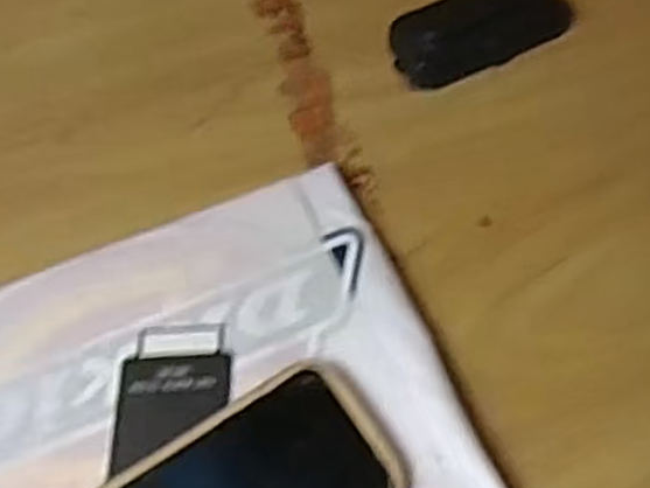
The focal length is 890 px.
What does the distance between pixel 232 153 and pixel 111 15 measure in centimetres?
12.6

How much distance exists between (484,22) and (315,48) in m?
0.103

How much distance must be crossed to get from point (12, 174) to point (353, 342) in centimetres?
21.5

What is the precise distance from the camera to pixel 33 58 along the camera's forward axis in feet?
1.819

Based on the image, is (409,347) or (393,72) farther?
(393,72)

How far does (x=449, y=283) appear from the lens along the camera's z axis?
0.449m

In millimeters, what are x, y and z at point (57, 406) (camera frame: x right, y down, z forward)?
(-114, 71, 436)

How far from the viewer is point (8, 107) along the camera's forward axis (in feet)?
1.773

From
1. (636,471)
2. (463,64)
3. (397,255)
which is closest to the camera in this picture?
(636,471)

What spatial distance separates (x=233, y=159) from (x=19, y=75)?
0.134 metres

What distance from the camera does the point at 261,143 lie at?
1.701 ft

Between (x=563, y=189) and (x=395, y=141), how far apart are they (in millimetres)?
98

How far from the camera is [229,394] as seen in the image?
431 mm

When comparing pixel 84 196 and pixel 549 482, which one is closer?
pixel 549 482

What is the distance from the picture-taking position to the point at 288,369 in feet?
1.397

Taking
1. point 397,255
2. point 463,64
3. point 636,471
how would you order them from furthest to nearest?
point 463,64 > point 397,255 > point 636,471

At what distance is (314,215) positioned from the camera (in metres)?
0.467

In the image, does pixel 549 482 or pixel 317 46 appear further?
pixel 317 46

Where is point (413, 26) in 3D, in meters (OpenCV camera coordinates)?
(0.052, -0.128, 0.521)

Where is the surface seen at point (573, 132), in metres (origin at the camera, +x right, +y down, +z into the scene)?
(0.138, -0.062, 0.482)

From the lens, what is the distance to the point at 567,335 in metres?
0.423

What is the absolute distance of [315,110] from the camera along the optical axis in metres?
0.519
